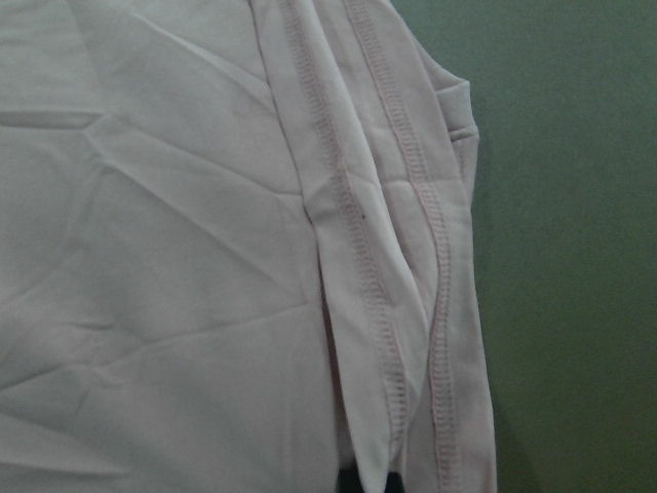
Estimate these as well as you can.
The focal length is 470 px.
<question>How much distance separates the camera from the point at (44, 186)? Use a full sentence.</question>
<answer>The distance from the camera to the point at (44, 186) comes out to 18.6 centimeters.</answer>
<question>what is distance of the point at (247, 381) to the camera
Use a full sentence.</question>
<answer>From the look of it, the point at (247, 381) is 16.7 centimeters from the camera.</answer>
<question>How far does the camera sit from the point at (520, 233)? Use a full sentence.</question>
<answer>The point at (520, 233) is at a depth of 18.4 centimeters.</answer>
